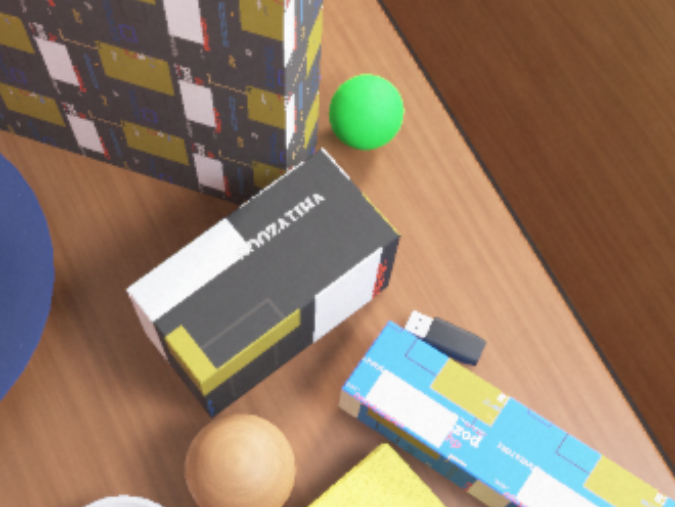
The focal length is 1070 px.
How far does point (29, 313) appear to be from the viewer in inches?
22.66

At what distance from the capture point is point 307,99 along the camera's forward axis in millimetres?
556

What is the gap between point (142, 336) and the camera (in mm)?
593

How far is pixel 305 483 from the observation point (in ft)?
1.858

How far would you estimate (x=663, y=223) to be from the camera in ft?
3.416

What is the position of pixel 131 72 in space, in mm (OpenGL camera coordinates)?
(-100, 88, -517)

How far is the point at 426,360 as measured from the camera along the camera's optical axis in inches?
21.78

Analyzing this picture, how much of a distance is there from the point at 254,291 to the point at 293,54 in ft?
0.389

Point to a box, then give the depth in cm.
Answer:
(543, 479), 53.3 cm

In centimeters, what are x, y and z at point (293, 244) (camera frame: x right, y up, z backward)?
(-2.2, 0.5, -53.6)

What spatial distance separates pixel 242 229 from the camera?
53.7 cm

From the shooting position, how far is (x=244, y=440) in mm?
518

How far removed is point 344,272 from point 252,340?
0.187 feet
